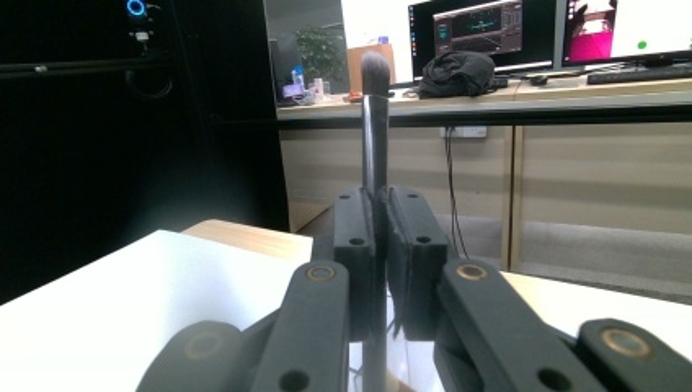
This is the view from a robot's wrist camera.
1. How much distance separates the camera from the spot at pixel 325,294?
63 mm
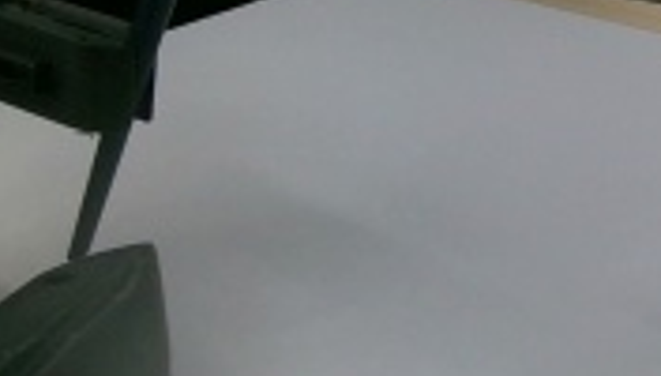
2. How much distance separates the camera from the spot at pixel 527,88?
437 mm
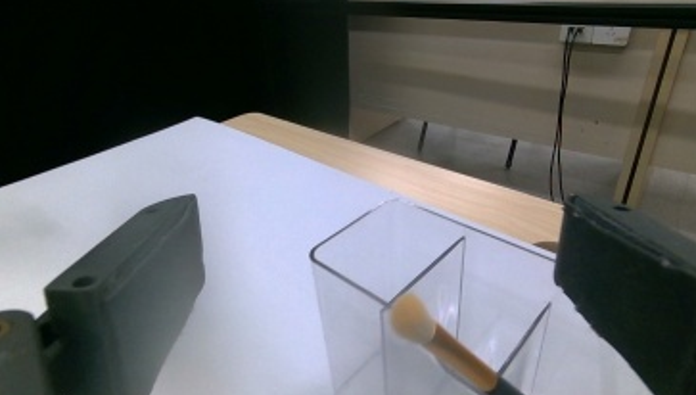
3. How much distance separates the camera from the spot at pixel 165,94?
1368 mm
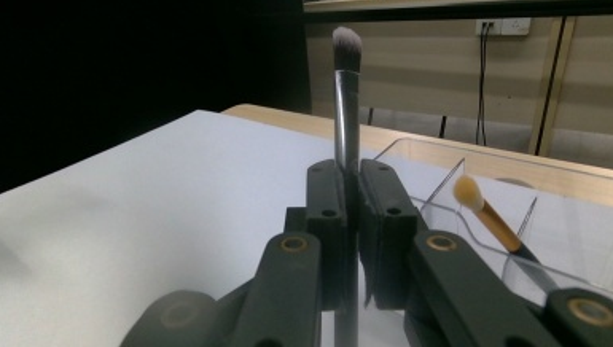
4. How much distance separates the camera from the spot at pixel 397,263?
78 mm
